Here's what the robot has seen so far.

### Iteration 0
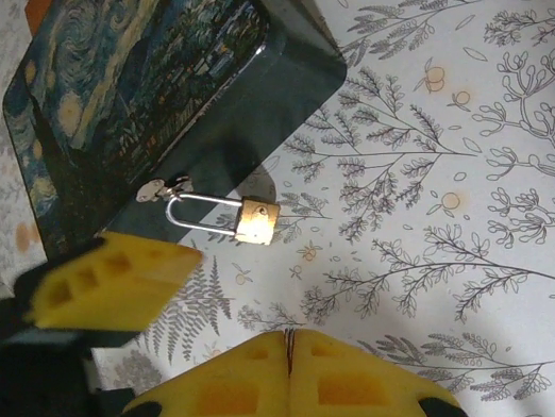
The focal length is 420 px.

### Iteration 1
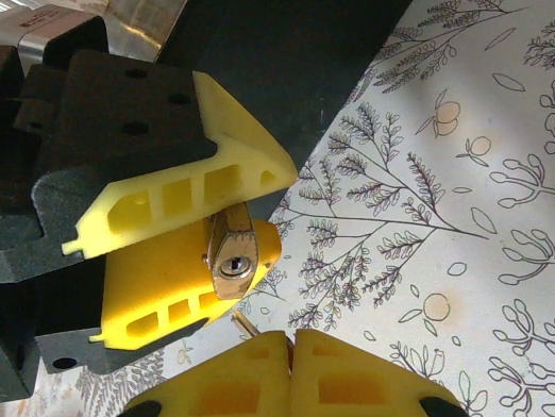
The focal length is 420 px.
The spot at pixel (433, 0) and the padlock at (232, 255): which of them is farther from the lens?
My answer is the spot at pixel (433, 0).
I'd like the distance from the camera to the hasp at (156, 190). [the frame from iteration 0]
I'd estimate 250 millimeters.
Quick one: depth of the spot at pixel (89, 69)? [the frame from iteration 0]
Roughly 272 millimeters from the viewpoint.
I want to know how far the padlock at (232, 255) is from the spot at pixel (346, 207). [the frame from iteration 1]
~73 millimeters
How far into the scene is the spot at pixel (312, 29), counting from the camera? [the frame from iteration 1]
The spot at pixel (312, 29) sits about 161 millimeters away.
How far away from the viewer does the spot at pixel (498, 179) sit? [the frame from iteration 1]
Somewhere near 129 millimeters.
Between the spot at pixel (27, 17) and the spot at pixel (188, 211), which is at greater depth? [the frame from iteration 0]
The spot at pixel (27, 17) sits farther back.
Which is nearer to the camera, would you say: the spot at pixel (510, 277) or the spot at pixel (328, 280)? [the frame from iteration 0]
The spot at pixel (510, 277) is nearer.
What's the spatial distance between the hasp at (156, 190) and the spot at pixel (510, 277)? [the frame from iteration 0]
Roughly 199 millimeters in a straight line.
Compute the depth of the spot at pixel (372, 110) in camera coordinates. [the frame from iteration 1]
Roughly 180 millimeters from the viewpoint.
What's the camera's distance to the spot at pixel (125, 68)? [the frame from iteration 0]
248 millimeters or so.
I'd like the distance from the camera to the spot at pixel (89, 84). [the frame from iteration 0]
That's 272 millimeters.
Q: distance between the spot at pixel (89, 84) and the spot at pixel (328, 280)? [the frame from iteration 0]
I get 202 millimeters.
